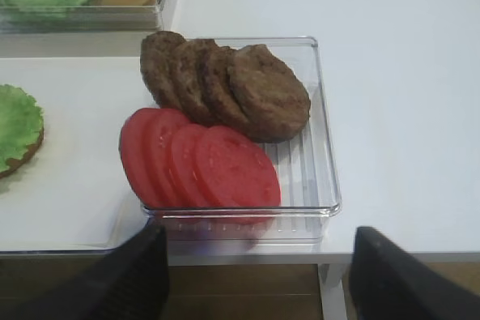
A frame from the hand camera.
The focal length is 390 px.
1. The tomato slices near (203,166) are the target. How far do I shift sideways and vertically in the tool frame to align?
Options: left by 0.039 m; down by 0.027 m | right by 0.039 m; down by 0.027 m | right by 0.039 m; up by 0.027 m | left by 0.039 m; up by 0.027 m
left by 0.039 m; down by 0.027 m
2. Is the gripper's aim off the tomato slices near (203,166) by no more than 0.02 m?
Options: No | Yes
No
